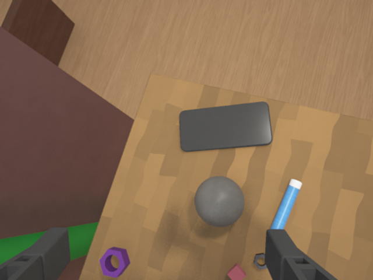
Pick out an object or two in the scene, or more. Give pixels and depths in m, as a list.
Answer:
- ball (219, 201): 0.350 m
- phone (225, 127): 0.434 m
- marker (286, 204): 0.384 m
- nut (257, 263): 0.381 m
- cube (236, 272): 0.377 m

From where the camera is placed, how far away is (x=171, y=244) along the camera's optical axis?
0.422 meters

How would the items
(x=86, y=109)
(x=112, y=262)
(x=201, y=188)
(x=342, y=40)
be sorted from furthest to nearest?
(x=342, y=40) > (x=86, y=109) > (x=112, y=262) > (x=201, y=188)

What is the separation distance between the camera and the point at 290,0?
136.2cm

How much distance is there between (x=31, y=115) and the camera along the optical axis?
2.156ft

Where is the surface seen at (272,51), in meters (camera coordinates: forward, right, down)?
(1.326, 0.429, -0.440)

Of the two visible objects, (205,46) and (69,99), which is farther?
(205,46)

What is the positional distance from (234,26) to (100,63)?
2.541 ft

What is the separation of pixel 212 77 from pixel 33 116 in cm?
90.8

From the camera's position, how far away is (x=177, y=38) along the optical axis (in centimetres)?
145.3

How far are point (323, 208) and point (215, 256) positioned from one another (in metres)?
0.174

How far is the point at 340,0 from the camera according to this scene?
1.306 meters

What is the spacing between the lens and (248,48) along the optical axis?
135.6cm

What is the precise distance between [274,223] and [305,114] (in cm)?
17.5

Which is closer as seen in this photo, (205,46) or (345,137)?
(345,137)

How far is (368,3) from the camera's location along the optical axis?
4.184 feet

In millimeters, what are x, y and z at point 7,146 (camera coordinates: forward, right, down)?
(617, -416, 14)

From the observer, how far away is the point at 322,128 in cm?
41.0
